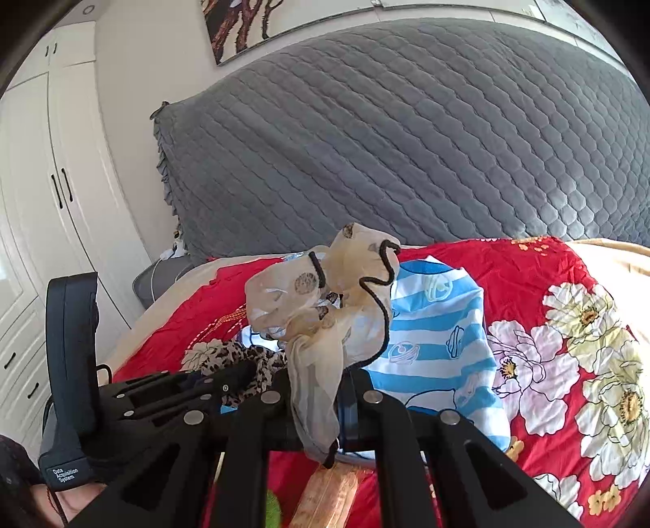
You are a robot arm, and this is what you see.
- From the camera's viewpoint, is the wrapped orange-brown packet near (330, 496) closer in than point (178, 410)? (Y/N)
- N
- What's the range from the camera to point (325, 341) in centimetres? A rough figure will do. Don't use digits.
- eight centimetres
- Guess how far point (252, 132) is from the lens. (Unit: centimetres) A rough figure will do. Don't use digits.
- fifty-four centimetres
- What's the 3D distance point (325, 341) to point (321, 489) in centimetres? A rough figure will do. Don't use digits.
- seventeen centimetres
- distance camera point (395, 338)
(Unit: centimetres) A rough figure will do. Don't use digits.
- thirty centimetres
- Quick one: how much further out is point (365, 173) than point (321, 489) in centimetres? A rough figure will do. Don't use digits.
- thirty-five centimetres
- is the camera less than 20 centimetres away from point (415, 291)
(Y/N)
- N
